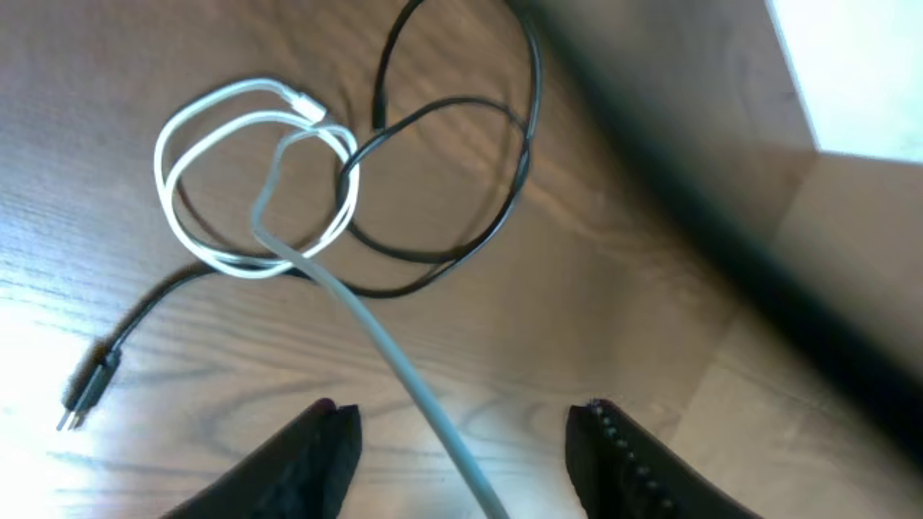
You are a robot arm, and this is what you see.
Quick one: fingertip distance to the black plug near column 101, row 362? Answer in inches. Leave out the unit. 9.6
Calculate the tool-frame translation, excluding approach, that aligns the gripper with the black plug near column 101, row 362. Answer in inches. 7.5 to the left, then 3.3 down
